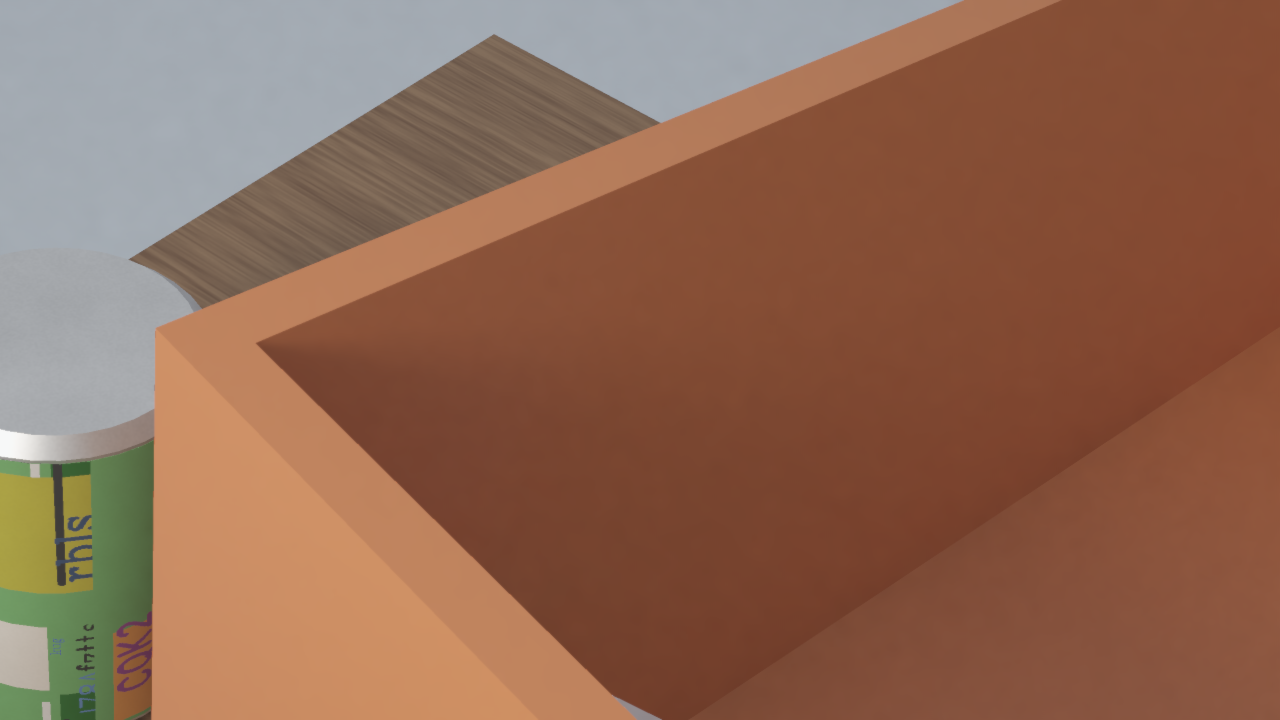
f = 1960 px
(1) I need to know which of pixel (398, 291) and pixel (350, 56) is farther from the camera.
Solution: Pixel (350, 56).
(2) I need to know which of pixel (937, 642) and pixel (232, 707) is farther from the camera.
Solution: Pixel (937, 642).
(3) I need to know which of pixel (1262, 227) and pixel (680, 718) is farther from the camera.
Solution: Pixel (1262, 227).
(4) How far from the camera would you say pixel (8, 489) is?
Solution: About 443mm.
(5) Measure how far pixel (8, 489) and pixel (398, 291) are from each other.
Solution: About 157mm.
